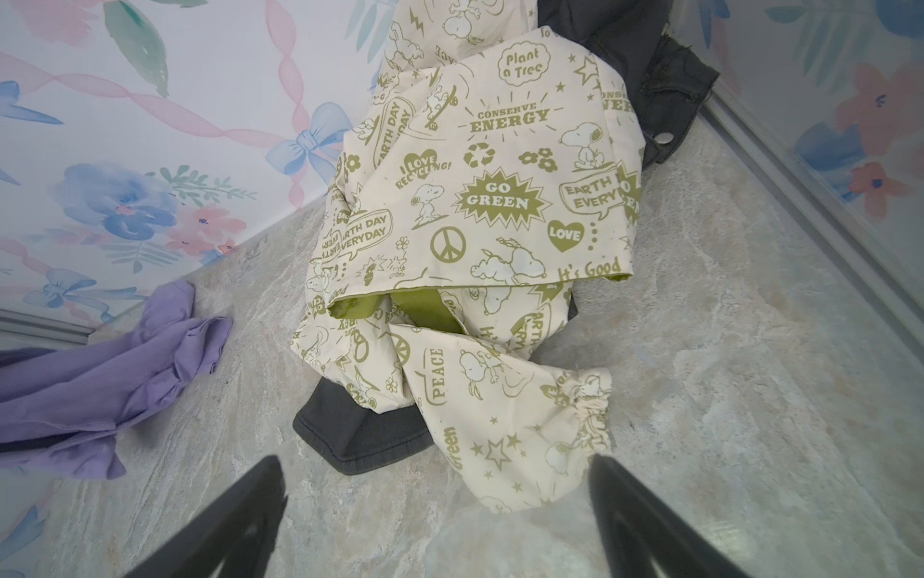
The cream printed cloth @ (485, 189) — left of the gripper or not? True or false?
false
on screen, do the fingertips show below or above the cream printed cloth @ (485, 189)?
below
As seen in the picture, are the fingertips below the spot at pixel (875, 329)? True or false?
true
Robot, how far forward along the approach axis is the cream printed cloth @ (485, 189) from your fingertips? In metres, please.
0.234 m
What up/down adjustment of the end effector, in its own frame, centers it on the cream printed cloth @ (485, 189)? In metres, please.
up 0.032 m
